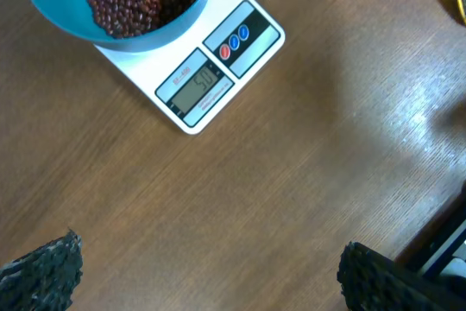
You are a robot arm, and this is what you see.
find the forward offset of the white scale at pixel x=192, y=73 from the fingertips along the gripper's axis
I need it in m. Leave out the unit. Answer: 0.233
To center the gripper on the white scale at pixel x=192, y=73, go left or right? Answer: left
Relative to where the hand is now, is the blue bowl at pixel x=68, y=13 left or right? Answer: left
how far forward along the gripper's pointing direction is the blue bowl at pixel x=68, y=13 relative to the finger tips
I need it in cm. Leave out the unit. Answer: 21.2
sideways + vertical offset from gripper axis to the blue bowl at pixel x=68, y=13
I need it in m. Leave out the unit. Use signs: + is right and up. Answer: (-0.133, 0.077)
